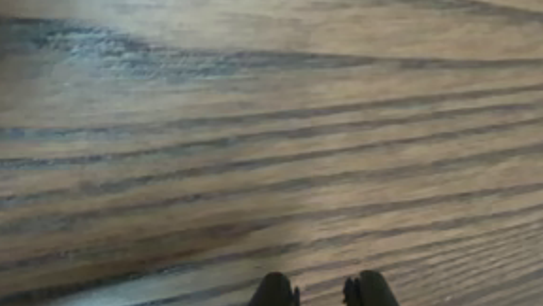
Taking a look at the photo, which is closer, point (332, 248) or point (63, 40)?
point (63, 40)

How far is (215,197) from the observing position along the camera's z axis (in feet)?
0.35

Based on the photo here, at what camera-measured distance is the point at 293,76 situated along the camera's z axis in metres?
0.10

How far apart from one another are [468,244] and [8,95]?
0.10 metres

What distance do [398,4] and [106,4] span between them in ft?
0.17

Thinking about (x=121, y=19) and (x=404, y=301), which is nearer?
(x=121, y=19)

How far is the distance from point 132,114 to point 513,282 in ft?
0.35

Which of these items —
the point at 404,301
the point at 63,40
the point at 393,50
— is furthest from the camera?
the point at 404,301

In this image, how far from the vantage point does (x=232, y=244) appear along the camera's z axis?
4.38 inches

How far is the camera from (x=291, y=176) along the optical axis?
112mm

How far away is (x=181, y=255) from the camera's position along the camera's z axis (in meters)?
0.11

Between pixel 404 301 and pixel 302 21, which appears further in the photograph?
pixel 404 301

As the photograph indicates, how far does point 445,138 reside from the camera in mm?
127

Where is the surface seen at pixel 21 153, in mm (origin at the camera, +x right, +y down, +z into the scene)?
(-35, 0, 90)

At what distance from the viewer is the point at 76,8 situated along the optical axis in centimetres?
8.6

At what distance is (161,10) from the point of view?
0.09 meters

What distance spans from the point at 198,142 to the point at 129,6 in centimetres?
2.5

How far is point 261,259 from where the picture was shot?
0.12m

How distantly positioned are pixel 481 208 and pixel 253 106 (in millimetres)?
65

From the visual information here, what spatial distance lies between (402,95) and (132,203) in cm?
5.4

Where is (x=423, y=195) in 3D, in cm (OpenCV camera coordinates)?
(3.2, 0.9, 12.9)

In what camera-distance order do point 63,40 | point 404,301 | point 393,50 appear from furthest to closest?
point 404,301, point 393,50, point 63,40

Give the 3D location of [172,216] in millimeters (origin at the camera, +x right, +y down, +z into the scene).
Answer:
(-16, 10, 104)
